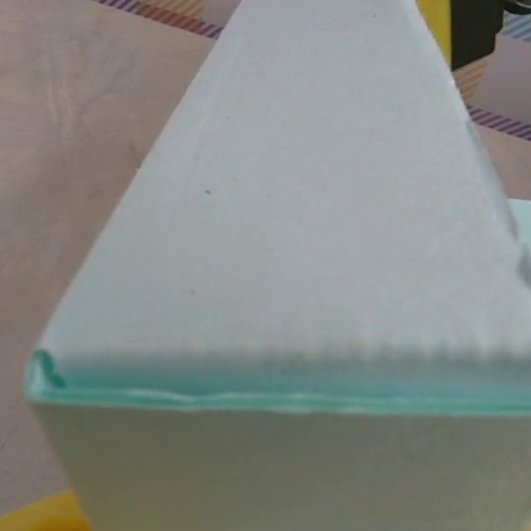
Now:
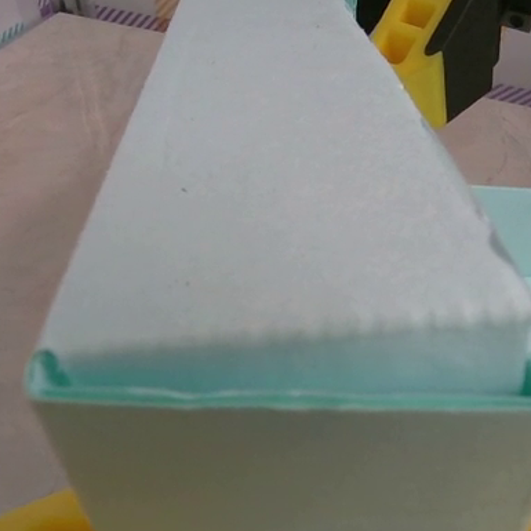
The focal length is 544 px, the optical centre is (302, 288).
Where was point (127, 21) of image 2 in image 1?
[107, 1]
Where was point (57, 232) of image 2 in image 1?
[9, 208]
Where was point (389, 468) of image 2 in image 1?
moved
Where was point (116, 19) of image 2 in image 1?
out of view
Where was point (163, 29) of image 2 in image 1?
[144, 15]
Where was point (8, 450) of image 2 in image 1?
out of view
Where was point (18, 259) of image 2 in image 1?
out of view
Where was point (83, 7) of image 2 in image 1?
out of view
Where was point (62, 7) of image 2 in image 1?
out of view
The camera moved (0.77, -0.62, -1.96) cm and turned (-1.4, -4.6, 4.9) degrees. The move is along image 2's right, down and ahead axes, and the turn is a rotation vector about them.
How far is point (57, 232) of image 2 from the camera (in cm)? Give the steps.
Match in image 1: (9, 208)
Lens distortion: small
With the camera's turn undone = (9, 208) rotated by (1.4, 4.6, -4.9) degrees = (56, 220)
Disparity in y = 220 - 232 = -12 px
Pixels from centre = 220 - 288 = -68 px
Depth = (focal length * move down - pixels from centre * move ahead) / disparity = (544 * (-0.62) - (-68) * (-1.96)) / (-12) = (-337.28 - 133.28) / (-12) = -470.56 / (-12) = 39.2 cm
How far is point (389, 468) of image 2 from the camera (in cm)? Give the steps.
Match in image 1: it moved, so can't triangulate
Depth ~ 4.5 cm
